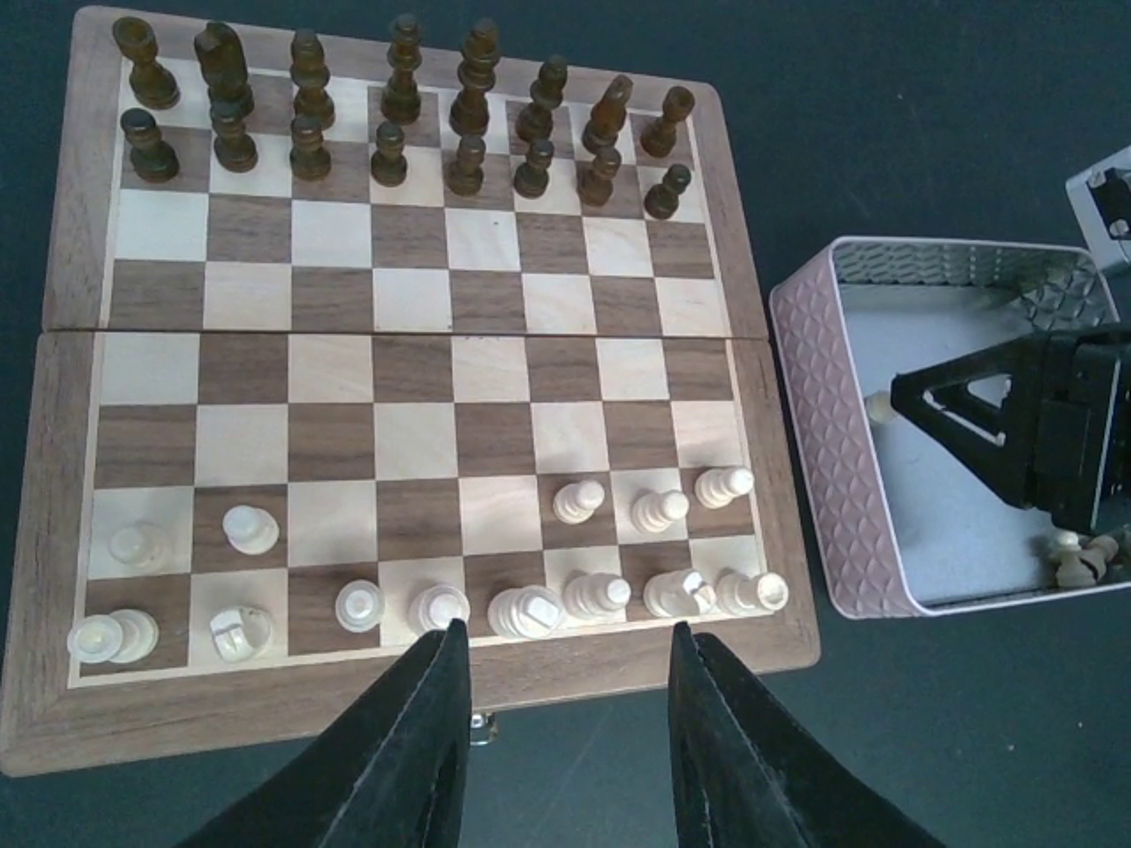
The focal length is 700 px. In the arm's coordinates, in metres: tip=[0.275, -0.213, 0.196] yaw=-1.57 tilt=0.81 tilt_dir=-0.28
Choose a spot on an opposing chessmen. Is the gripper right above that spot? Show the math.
Opposing chessmen: at (154, 159)
Going straight down, the gripper lands at: (443, 662)
Offset right in the picture ≈ -0.122 m
Offset up in the picture ≈ 0.177 m
Picture right, in the arm's axes = (cos(yaw), sin(yaw)) = (cos(-1.57), sin(-1.57)) = (0.001, -1.000)
Picture up, in the arm's axes = (-sin(yaw), cos(yaw)) = (1.000, 0.001)
Move = offset right * picture right + offset up * picture up = -0.122 * (0.001, -1.000) + 0.177 * (1.000, 0.001) = (0.177, 0.122) m
New position = tip + move = (0.275, -0.213) + (0.177, 0.122) = (0.452, -0.091) m
Distance to move = sqrt(0.177^2 + 0.122^2) = 0.215 m
Lined up (within 0.02 m)? 0.215 >= 0.02, so no
